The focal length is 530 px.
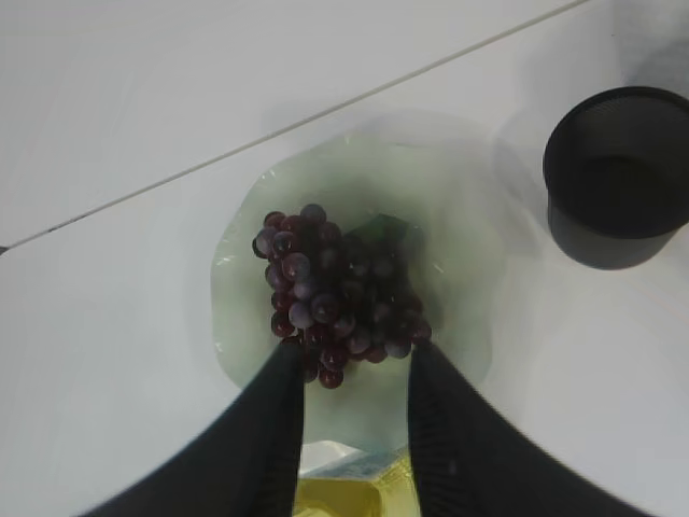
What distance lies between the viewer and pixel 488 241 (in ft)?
1.13

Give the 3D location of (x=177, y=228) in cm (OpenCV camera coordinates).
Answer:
(-16.0, -1.2, 50.5)

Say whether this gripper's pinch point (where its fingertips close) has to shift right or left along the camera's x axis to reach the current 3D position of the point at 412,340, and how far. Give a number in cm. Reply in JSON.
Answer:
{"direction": "right", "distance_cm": 4.5}

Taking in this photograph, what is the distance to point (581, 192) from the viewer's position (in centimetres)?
37.7

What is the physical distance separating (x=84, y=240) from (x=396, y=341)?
35.7 cm

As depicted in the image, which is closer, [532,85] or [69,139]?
[532,85]

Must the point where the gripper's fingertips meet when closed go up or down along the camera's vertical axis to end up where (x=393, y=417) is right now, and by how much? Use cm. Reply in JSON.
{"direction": "down", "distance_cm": 9.5}

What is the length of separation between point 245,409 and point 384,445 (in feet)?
0.99

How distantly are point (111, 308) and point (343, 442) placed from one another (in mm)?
274

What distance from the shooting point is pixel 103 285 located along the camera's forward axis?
0.52 meters

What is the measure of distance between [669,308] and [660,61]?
177 mm

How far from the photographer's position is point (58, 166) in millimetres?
581

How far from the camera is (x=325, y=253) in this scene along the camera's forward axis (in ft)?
1.16

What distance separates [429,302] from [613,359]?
126 mm

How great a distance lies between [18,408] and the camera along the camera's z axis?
52.7 cm

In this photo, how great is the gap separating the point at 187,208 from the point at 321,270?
0.696 ft

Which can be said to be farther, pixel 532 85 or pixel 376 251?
pixel 532 85

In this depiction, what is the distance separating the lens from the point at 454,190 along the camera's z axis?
36.1 centimetres

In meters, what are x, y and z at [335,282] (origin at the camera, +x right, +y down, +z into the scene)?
(-0.007, 0.027, 0.351)

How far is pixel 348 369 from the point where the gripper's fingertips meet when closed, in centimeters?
29.5

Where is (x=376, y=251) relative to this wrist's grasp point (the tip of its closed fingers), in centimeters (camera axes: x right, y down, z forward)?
(1.9, -2.5, 24.9)

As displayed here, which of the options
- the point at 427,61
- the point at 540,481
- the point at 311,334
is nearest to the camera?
the point at 540,481

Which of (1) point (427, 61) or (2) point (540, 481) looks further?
(1) point (427, 61)

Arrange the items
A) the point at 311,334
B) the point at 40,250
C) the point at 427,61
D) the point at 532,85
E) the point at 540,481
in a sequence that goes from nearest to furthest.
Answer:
the point at 540,481 → the point at 311,334 → the point at 532,85 → the point at 427,61 → the point at 40,250

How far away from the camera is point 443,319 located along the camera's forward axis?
38.8 centimetres

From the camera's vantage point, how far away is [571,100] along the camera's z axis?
40.0 cm

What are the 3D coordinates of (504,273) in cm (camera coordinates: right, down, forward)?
(11.7, 2.3, 38.9)
